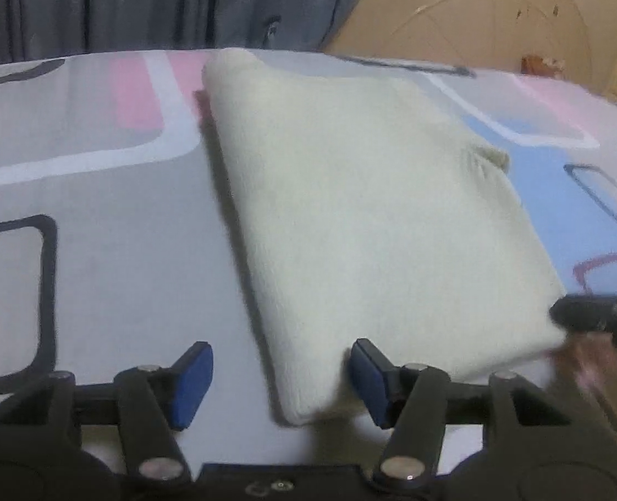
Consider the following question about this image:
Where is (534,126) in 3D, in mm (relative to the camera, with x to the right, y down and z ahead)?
(294, -160, 456)

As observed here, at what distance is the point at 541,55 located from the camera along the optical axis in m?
1.68

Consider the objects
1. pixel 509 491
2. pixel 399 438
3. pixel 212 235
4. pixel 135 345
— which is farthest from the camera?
pixel 212 235

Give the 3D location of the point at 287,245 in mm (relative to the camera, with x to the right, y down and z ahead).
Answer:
(-8, -2, 170)

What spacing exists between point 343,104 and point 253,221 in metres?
0.12

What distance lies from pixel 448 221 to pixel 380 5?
1392 millimetres

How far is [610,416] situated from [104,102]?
1.328 ft

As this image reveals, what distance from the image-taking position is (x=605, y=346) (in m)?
0.19

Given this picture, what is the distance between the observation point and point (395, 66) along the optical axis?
49.7 cm

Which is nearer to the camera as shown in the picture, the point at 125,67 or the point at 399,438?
the point at 399,438

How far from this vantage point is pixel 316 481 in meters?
0.06

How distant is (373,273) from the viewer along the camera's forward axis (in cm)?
17.3

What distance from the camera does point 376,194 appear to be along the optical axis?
202 mm

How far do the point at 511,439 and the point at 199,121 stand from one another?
28.2 cm

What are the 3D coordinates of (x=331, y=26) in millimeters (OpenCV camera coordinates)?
(85, -732, 1202)

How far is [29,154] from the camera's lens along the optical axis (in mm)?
223

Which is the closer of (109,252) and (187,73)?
(109,252)

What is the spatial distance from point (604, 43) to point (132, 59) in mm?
2674

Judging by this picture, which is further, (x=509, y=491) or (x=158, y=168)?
(x=158, y=168)

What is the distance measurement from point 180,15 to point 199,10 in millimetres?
68

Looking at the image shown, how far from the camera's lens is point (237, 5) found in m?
1.07

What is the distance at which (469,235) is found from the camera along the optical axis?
20.7cm

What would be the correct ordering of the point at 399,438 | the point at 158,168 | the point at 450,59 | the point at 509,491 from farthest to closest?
the point at 450,59 > the point at 158,168 > the point at 399,438 > the point at 509,491
